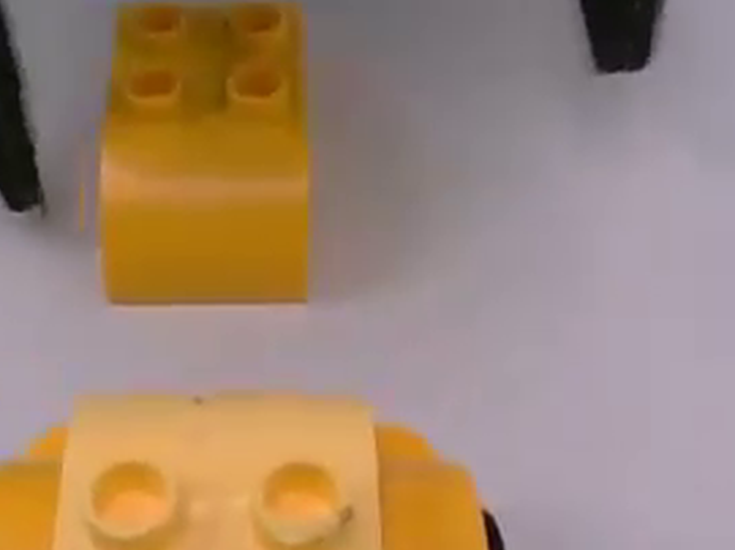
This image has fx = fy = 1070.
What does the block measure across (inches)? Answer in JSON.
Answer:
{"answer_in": 1.2}
